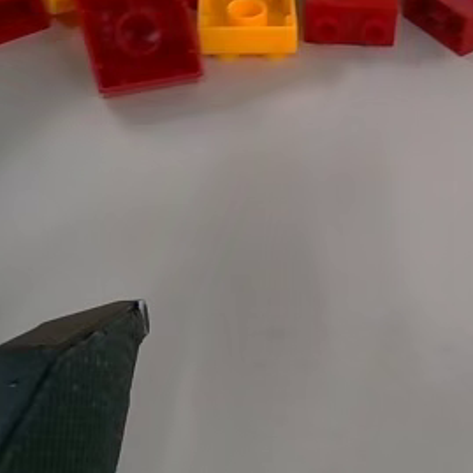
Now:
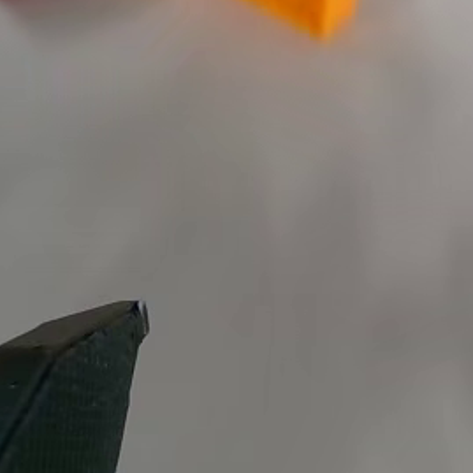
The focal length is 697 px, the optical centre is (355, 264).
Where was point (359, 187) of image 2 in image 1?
out of view
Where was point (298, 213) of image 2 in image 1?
[462, 351]
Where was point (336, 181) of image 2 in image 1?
out of view
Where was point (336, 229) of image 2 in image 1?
out of view
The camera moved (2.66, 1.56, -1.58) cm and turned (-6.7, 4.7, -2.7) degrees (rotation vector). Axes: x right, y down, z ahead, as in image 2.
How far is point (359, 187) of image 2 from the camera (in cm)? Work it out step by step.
Same point in image 1: out of view, so can't triangulate
Estimated depth ~ 19.4 cm
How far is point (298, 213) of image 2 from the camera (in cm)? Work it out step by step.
Same point in image 1: (462, 351)
Lens distortion: small
Without the rotation = (462, 351) rotated by (6.7, -4.7, 2.7) degrees = (401, 272)
Shift in x = 401 - 298 = 103 px
Pixels from centre = 401 - 355 = 46 px
Depth = (focal length * move right - pixels from centre * move ahead) / shift = (697 * 2.66 - 46 * (-1.58)) / 103 = (1854.02 - (-72.68)) / 103 = 1926.7 / 103 = 18.7 cm
